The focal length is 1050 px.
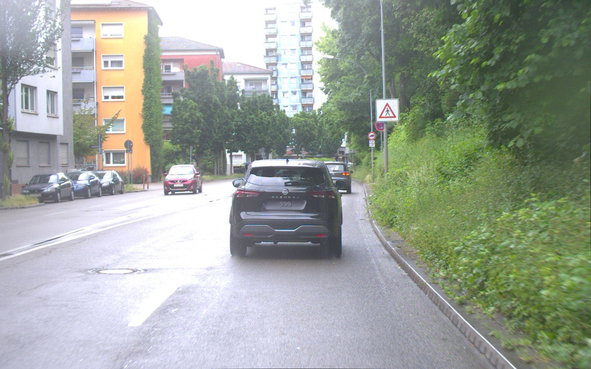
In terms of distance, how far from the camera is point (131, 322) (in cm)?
1004

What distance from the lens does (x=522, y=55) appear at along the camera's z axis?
10965 mm

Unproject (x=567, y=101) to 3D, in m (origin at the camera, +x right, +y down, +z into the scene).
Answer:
(2.87, -0.82, 11.07)

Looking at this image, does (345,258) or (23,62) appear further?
(23,62)

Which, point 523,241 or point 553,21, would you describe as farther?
point 553,21

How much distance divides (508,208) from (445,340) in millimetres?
3519

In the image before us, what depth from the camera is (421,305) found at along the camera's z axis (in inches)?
447

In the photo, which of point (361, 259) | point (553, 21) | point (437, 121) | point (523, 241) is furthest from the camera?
point (437, 121)

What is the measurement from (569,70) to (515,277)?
2.84 m

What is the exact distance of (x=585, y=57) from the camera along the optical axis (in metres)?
10.3

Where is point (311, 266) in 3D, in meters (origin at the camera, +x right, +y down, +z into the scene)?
(0.28, 1.29, 15.92)

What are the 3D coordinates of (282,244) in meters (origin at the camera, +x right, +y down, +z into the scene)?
(-0.17, 0.98, 16.20)

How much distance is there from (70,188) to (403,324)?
39.9 metres

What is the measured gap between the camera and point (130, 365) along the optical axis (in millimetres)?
7898

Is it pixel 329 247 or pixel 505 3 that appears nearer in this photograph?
pixel 505 3

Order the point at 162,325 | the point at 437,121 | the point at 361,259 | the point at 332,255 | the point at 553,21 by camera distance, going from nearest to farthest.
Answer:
the point at 162,325 → the point at 553,21 → the point at 332,255 → the point at 361,259 → the point at 437,121

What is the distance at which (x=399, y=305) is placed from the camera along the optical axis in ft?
37.2

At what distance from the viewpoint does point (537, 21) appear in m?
10.9

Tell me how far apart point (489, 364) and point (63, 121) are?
57.6 m

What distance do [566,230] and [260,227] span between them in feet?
26.1

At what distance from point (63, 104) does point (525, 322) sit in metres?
58.1

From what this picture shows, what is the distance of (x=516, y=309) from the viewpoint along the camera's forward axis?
9010 mm

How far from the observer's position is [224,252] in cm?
1797
